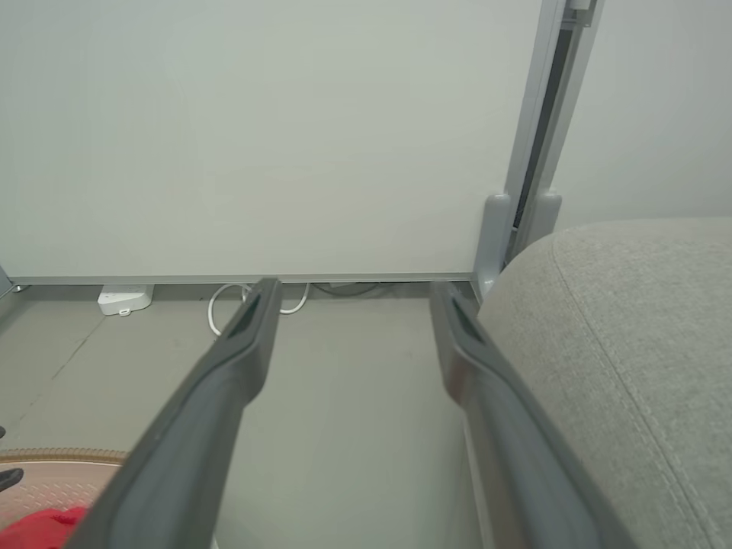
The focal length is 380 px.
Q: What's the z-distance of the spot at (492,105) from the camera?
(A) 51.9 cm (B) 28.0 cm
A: A
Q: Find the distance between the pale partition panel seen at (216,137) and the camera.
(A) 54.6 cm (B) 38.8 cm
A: A
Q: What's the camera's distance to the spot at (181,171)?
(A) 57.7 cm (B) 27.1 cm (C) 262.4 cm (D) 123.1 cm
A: A
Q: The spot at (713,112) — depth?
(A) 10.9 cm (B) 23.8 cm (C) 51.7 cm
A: C
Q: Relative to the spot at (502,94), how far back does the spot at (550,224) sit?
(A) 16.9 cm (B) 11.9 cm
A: B
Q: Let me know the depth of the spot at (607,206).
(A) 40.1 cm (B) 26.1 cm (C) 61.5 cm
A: C
